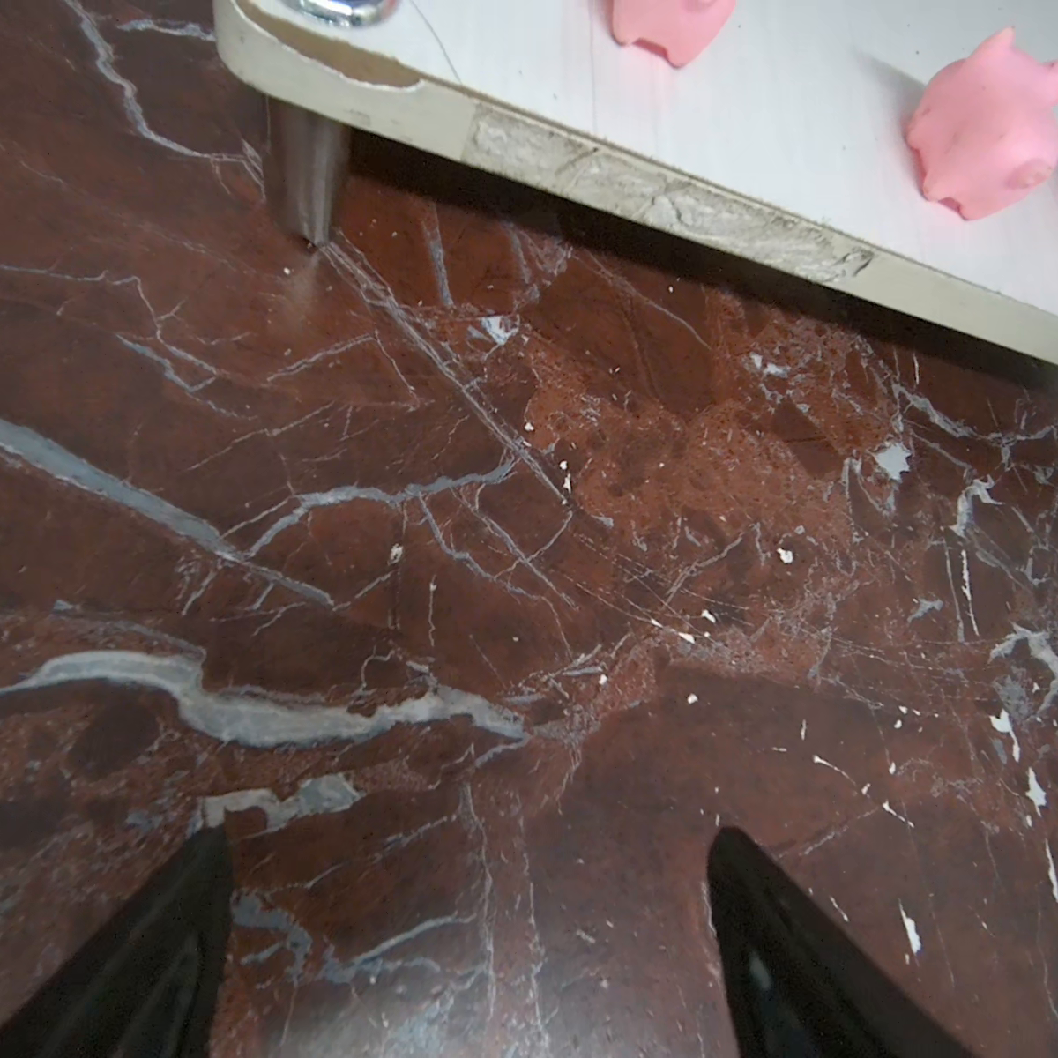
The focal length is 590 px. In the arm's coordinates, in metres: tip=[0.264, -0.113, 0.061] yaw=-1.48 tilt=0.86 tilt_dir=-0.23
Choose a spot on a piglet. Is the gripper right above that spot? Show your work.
Piglet: at (982, 134)
Where the gripper would land: (392, 829)
Error right in the image: about 0.136 m
Error up in the image: about 0.164 m
Image right, in the arm's axes = (cos(yaw), sin(yaw)) = (cos(-1.48), sin(-1.48)) = (0.091, -0.996)
Image up, in the arm's axes = (-sin(yaw), cos(yaw)) = (0.996, 0.091)
Move = error right * image right + error up * image up = 0.136 * (0.091, -0.996) + 0.164 * (0.996, 0.091) = (0.176, -0.121) m
Target = tip + move = (0.264, -0.113) + (0.176, -0.121) = (0.440, -0.234) m
Distance to move = sqrt(0.176^2 + (-0.121)^2) = 0.214 m
Lined up (within 0.02 m)? 0.214 >= 0.02, so no
